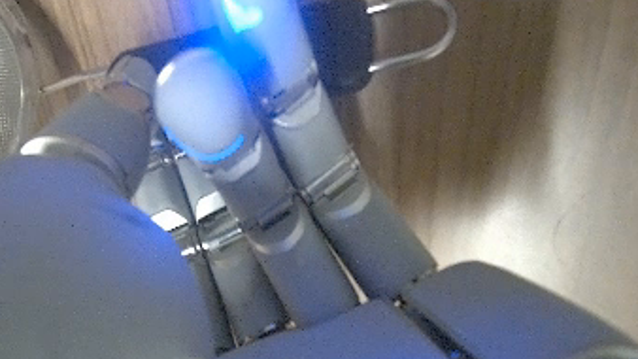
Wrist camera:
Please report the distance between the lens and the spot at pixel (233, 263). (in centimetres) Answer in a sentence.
Looking through the camera, the spot at pixel (233, 263) is about 11.3 centimetres away.
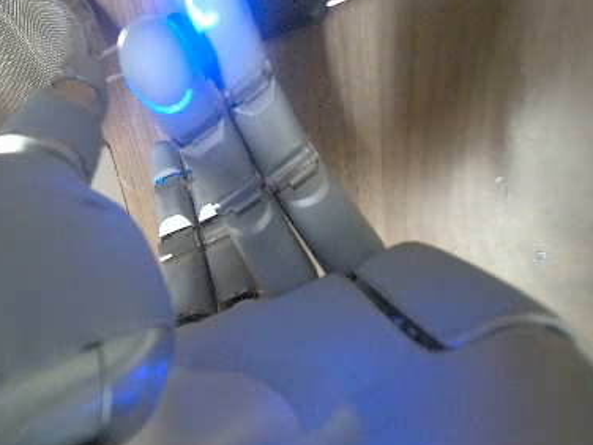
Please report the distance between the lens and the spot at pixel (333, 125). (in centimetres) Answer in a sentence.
Looking through the camera, the spot at pixel (333, 125) is about 17.1 centimetres away.
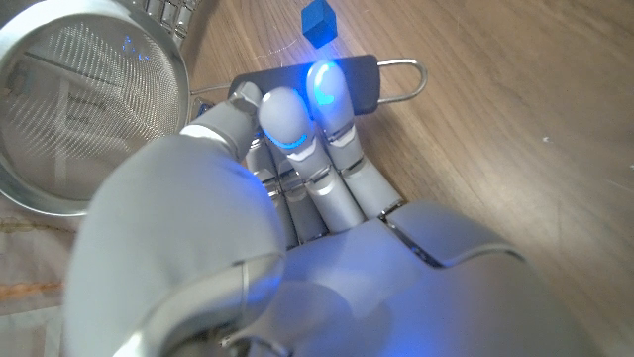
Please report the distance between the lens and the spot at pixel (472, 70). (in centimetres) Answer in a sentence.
Looking through the camera, the spot at pixel (472, 70) is about 15.1 centimetres away.
